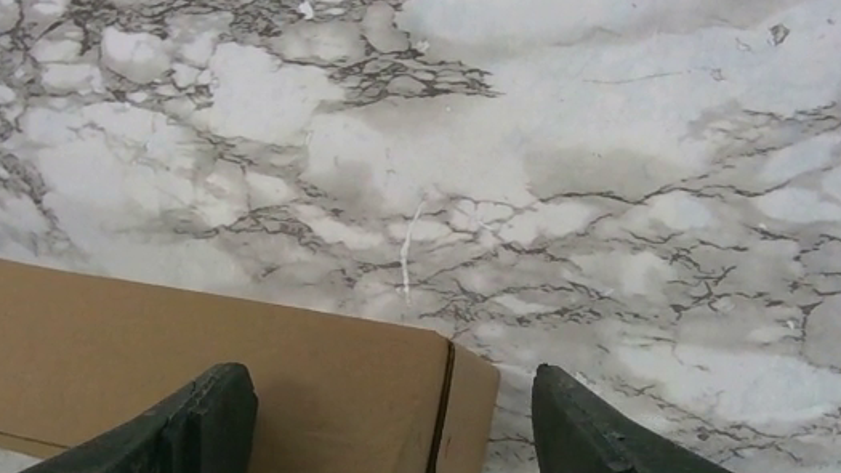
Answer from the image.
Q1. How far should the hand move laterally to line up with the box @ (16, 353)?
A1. left by 100 millimeters

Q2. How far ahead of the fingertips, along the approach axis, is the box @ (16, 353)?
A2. 24 millimeters

